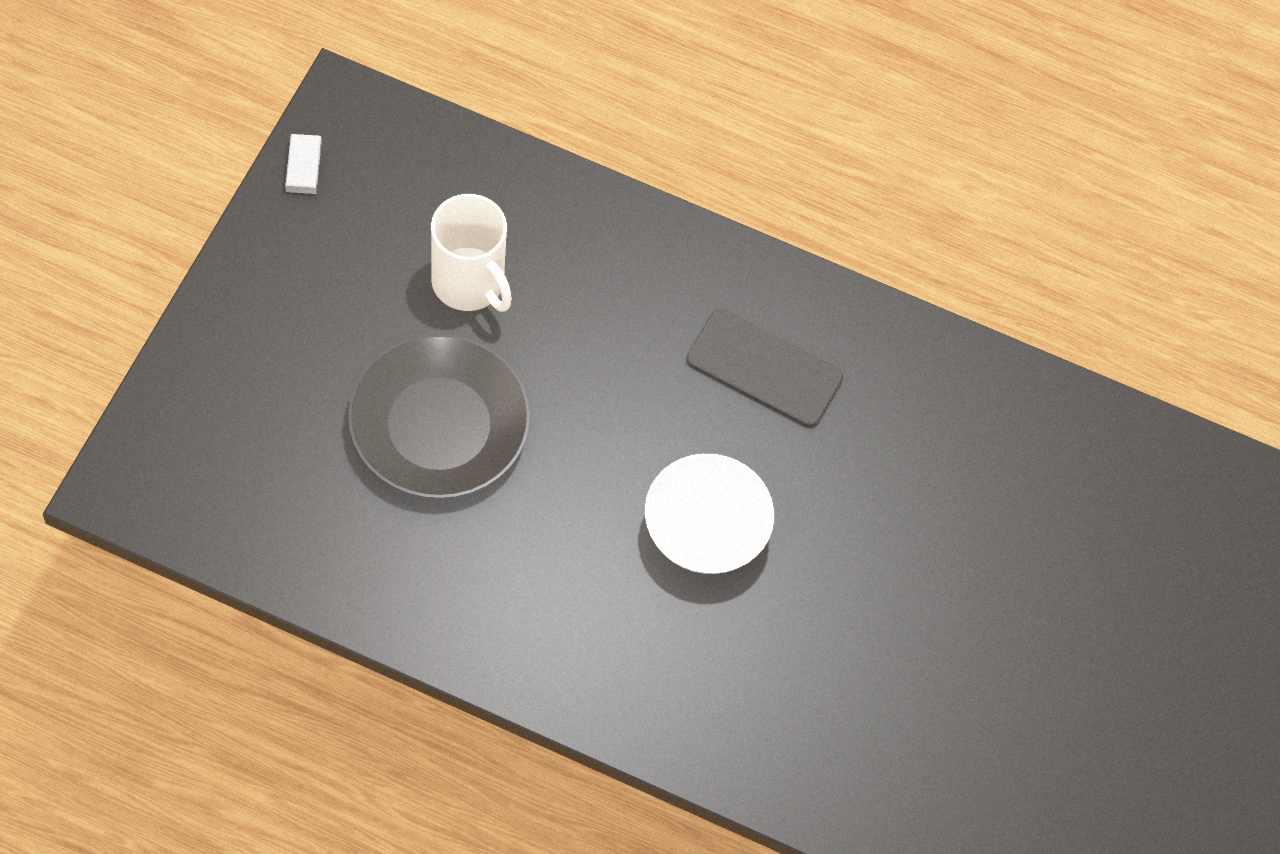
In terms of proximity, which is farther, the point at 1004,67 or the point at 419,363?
the point at 1004,67

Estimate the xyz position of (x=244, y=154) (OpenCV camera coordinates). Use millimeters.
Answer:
(-558, -384, 3713)

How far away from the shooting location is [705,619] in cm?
269.4

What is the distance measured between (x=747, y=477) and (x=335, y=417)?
1.432ft

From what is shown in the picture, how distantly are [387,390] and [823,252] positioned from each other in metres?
1.10

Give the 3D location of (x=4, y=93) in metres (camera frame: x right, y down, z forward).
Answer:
(-0.900, -0.472, 3.727)

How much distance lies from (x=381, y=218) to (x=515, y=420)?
0.949 ft

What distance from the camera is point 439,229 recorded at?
278.1 centimetres

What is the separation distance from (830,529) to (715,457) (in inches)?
5.67

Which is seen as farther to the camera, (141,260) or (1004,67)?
(1004,67)

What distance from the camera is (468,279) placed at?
9.059 feet

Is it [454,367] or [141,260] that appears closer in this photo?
[454,367]

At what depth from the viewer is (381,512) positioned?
2718 millimetres

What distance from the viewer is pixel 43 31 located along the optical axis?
3.77 metres

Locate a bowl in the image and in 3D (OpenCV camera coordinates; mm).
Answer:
[709, 513], at (72, 90, 2740)

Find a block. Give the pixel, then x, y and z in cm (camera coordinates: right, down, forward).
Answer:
(303, 164), at (-36.7, -28.6, 286.8)

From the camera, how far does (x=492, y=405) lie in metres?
2.77

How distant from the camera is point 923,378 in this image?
2.83 meters

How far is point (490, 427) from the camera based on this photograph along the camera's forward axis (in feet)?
9.07
